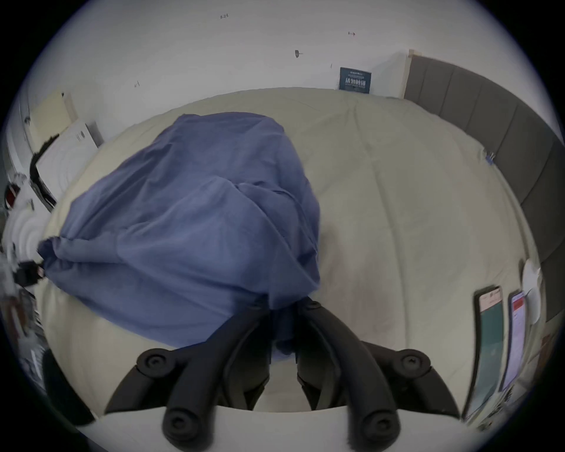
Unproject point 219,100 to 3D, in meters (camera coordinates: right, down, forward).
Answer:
(-0.247, -0.489, 0.501)

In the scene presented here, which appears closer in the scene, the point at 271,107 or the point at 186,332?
the point at 186,332

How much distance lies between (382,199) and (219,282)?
172 mm

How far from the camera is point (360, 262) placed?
122 millimetres

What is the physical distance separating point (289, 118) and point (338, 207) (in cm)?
24.0

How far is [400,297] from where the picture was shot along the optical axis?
0.336 ft

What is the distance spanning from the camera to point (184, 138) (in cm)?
20.7

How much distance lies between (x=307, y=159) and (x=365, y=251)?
0.432ft

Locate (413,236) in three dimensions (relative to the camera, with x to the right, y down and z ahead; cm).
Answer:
(12.6, 1.0, 12.9)

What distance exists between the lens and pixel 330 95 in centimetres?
44.3

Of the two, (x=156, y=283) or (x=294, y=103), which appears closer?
(x=156, y=283)

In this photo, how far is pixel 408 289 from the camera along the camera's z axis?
10.5 cm

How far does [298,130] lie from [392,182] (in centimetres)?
16.7

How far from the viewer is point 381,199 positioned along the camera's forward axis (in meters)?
0.155

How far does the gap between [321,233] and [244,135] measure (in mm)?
163

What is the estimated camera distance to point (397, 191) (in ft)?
0.528

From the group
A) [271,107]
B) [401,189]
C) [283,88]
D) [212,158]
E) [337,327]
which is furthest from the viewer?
[283,88]

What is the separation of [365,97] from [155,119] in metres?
0.946

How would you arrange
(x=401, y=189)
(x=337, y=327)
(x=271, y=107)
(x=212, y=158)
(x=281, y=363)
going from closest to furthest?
(x=337, y=327), (x=281, y=363), (x=401, y=189), (x=212, y=158), (x=271, y=107)

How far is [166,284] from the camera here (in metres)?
0.109

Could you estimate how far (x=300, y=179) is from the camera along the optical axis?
15.5cm

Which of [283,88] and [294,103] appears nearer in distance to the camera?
[294,103]

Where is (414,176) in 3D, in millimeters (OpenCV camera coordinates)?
(180, -68, 175)
